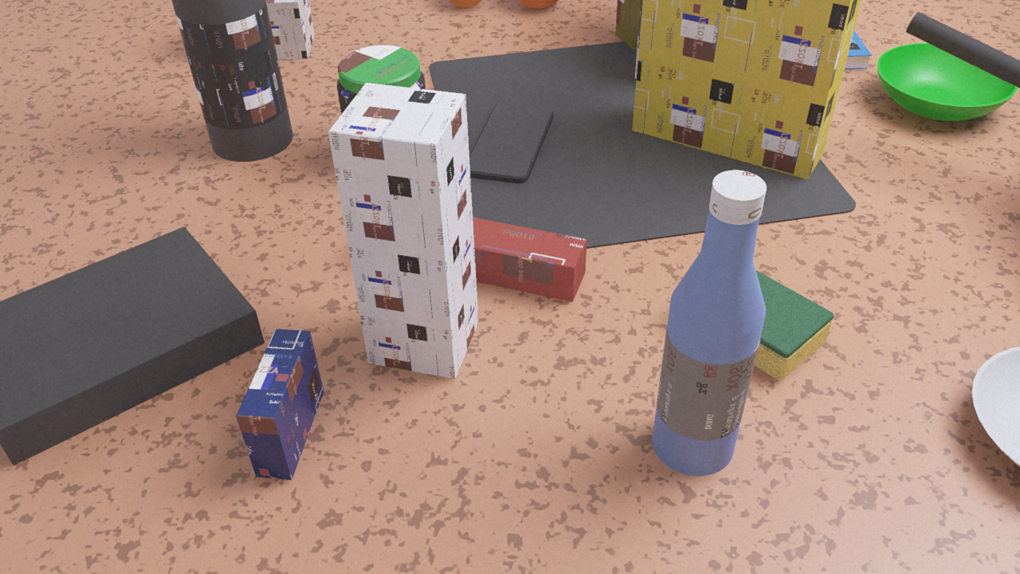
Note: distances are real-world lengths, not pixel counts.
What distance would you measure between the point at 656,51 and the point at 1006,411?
1.537 ft

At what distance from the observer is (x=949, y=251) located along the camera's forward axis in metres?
0.830

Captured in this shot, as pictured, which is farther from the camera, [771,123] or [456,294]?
[771,123]

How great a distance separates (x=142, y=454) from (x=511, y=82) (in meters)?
0.616

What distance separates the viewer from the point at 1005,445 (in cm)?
64.6

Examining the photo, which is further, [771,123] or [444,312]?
[771,123]

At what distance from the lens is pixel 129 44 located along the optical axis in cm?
117.9

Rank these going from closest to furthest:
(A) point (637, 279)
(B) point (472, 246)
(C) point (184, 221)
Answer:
(B) point (472, 246) → (A) point (637, 279) → (C) point (184, 221)

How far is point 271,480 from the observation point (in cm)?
65.0

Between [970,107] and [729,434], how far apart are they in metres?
0.546

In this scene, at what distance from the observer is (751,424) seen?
681 mm

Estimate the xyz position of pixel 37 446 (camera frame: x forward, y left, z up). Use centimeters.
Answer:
(66.6, 34.9, -11.7)

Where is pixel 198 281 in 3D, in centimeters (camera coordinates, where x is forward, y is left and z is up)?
(75.7, 26.2, 0.4)

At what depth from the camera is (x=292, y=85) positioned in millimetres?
1088

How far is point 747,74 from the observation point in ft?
2.896

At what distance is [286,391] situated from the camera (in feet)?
2.050

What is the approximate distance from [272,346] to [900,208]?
610 millimetres
